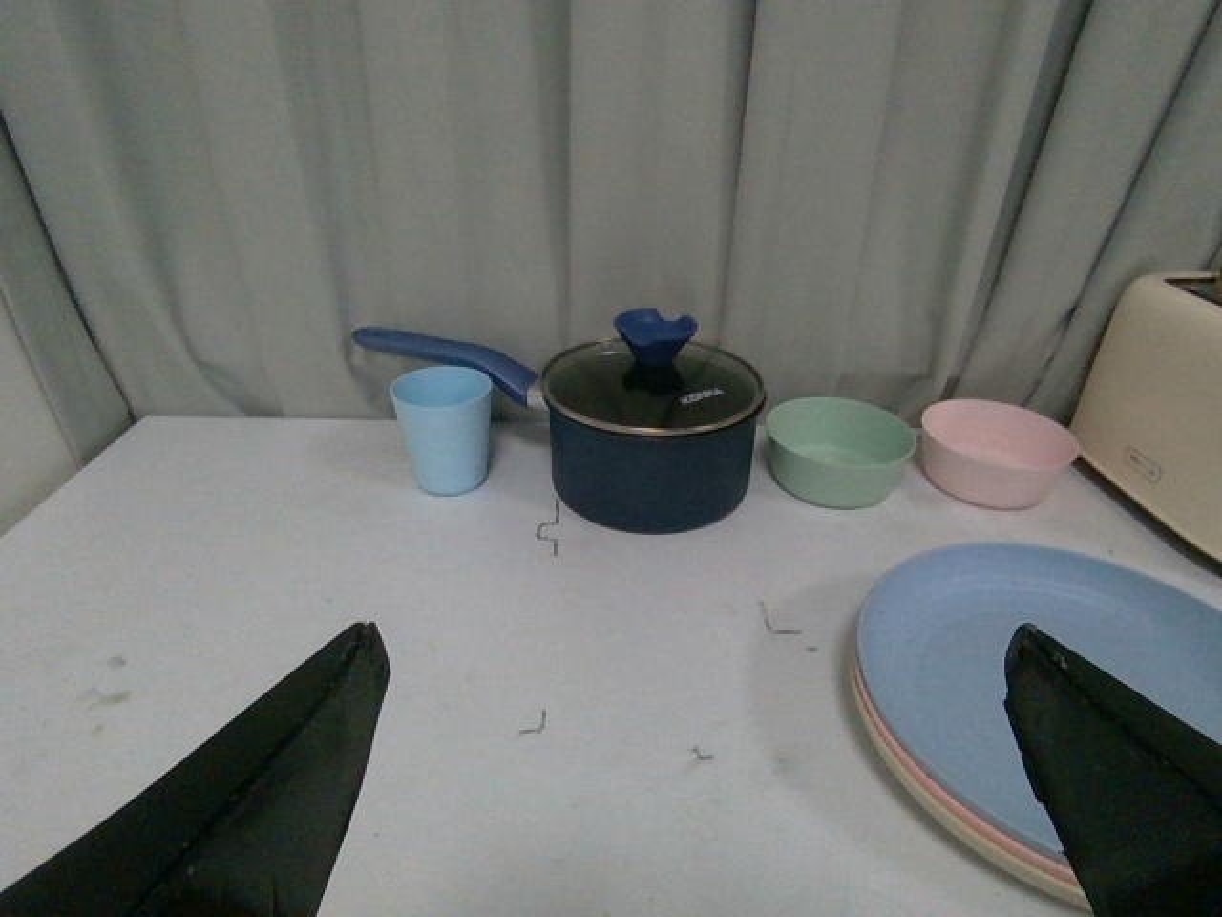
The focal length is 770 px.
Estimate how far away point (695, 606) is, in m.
0.50
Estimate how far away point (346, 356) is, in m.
0.65
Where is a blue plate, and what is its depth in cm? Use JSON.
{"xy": [940, 619], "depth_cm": 46.4}
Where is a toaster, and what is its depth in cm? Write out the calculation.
Position in the image: (1148, 419)
Edges: (1146, 276), (1146, 509)
Span in pixels = 509 - 276 = 233 px
Actual span: about 18.4 cm
Distance from the camera = focal length * actual span / span in pixels = 770 * 18.4 / 233 = 60.8 cm
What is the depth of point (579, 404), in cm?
53.9
